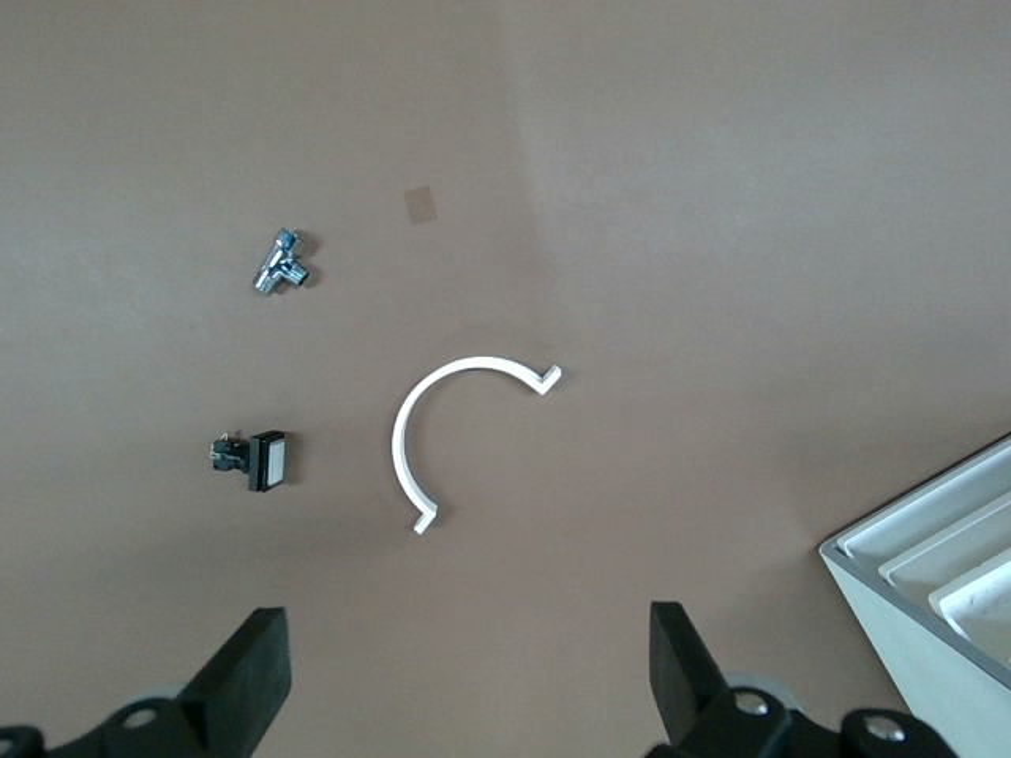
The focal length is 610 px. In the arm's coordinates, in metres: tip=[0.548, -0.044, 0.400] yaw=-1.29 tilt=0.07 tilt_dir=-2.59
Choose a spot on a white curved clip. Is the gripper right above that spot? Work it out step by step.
White curved clip: at (493, 363)
Spot straight below the gripper: (491, 387)
Gap right in the image ~ 0.003 m
Gap up in the image ~ 0.023 m
Image right, in the arm's axes = (cos(yaw), sin(yaw)) = (cos(-1.29), sin(-1.29)) = (0.277, -0.961)
Image up, in the arm's axes = (-sin(yaw), cos(yaw)) = (0.961, 0.277)
Move = gap right * image right + gap up * image up = 0.003 * (0.277, -0.961) + 0.023 * (0.961, 0.277) = (0.023, 0.003) m
New position = tip + move = (0.548, -0.044) + (0.023, 0.003) = (0.571, -0.041) m
Length of the move = sqrt(0.023**2 + 0.003**2) = 0.023 m
Lined up (within 0.02 m)? 0.023 >= 0.02, so no
